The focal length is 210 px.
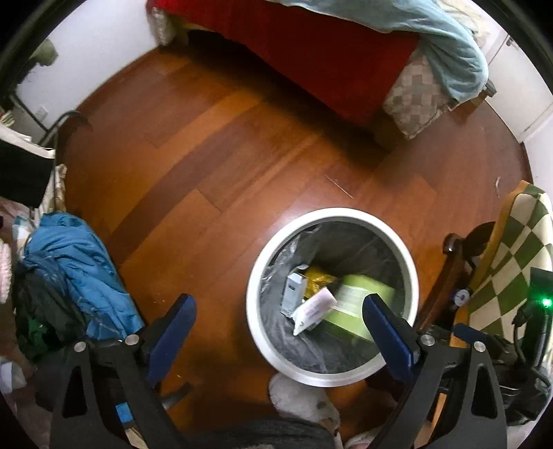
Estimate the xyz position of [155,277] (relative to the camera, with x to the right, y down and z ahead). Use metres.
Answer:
(-0.338, 0.117, 0.505)

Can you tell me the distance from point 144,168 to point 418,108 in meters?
0.84

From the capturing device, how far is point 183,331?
9.3cm

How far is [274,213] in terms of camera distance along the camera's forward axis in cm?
57.0

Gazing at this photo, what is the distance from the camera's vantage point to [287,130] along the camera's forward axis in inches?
25.56

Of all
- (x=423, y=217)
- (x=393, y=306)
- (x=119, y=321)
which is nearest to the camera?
(x=393, y=306)

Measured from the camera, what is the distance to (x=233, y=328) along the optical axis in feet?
1.59

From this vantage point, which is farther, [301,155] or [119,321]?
[301,155]

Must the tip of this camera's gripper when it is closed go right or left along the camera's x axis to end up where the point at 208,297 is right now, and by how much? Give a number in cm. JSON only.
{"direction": "left", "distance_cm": 17.7}

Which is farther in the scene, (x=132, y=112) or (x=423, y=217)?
(x=132, y=112)

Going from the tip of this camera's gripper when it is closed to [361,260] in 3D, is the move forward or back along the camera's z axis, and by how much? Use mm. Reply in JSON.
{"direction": "forward", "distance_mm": 235}

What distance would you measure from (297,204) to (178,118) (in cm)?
56.1

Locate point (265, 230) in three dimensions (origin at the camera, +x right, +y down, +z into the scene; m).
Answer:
(-0.035, -0.009, 0.555)

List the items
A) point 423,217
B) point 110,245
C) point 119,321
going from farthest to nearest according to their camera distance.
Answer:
point 423,217, point 110,245, point 119,321

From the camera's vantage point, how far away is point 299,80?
0.58 metres

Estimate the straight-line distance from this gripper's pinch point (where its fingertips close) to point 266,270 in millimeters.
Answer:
142

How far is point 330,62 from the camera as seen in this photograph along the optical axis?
1.460 ft

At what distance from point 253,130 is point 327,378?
696mm

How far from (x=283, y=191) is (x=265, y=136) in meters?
0.21

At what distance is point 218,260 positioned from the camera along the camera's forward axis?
0.53 meters

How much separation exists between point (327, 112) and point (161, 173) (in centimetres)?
62.3

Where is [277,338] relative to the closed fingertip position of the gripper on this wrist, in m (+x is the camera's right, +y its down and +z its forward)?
(-0.002, 0.118, 0.153)

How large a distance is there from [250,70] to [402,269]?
97.2 centimetres

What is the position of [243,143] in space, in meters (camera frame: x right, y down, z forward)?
(-0.114, -0.292, 0.628)

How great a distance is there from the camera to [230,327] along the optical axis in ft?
1.59

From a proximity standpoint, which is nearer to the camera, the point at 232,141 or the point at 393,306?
the point at 393,306

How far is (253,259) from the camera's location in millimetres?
534
